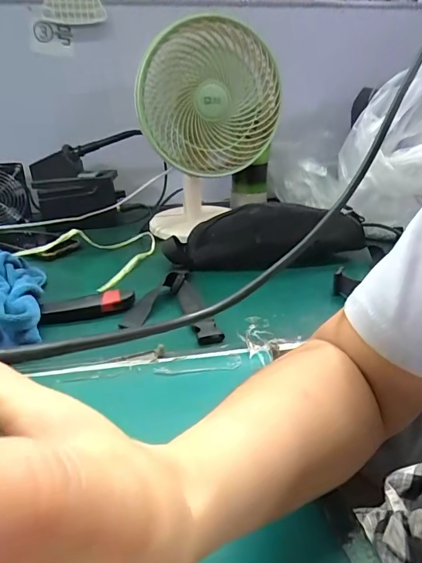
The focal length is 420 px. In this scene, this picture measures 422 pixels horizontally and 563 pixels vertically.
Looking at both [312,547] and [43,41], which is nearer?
[312,547]

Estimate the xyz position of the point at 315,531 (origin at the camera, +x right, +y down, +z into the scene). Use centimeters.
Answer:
(6.4, 15.4, 25.6)

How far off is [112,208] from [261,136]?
31.3 centimetres

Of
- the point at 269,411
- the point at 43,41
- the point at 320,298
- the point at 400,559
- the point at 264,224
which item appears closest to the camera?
the point at 269,411

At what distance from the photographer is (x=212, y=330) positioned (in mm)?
470

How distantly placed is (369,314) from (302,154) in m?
0.745

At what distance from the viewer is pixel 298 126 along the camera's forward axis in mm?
876

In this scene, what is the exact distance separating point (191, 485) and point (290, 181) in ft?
2.668

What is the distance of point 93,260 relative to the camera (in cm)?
69.8

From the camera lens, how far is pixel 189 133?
648 mm

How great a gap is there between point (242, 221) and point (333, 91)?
48.4cm

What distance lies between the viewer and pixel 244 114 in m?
0.661

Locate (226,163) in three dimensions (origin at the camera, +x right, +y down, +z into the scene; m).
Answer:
(0.025, -0.198, 0.696)

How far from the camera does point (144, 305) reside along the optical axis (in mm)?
531

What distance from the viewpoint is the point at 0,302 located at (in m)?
0.440

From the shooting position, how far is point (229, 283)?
0.585 meters

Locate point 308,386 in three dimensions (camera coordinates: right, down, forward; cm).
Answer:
(5.5, 6.0, 23.6)

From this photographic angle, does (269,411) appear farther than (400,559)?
No

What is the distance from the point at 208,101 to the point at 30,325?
1.381 feet

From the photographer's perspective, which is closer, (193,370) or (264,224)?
(193,370)

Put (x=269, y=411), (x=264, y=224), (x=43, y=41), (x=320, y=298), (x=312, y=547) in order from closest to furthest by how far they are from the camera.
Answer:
1. (x=269, y=411)
2. (x=312, y=547)
3. (x=320, y=298)
4. (x=264, y=224)
5. (x=43, y=41)

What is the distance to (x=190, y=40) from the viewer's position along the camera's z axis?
613 mm

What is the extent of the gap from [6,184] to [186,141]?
0.415 metres
